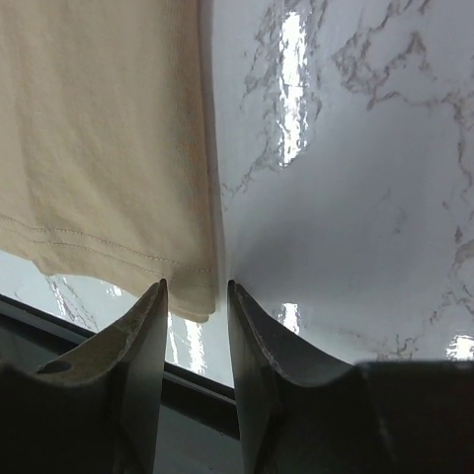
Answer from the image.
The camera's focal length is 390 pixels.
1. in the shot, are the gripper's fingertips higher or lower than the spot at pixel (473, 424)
higher
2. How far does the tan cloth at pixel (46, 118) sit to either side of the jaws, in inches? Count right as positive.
-2.5
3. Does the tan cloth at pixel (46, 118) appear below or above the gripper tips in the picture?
above
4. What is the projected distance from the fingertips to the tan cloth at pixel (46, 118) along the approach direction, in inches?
2.5
